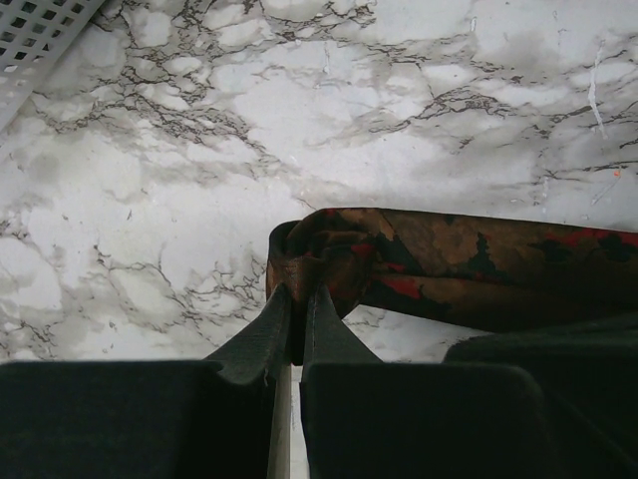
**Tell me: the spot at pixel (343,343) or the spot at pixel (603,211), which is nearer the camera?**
the spot at pixel (343,343)

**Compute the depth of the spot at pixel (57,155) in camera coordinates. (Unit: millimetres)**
about 268 mm

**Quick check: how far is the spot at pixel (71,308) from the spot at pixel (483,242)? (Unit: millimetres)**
about 271 mm

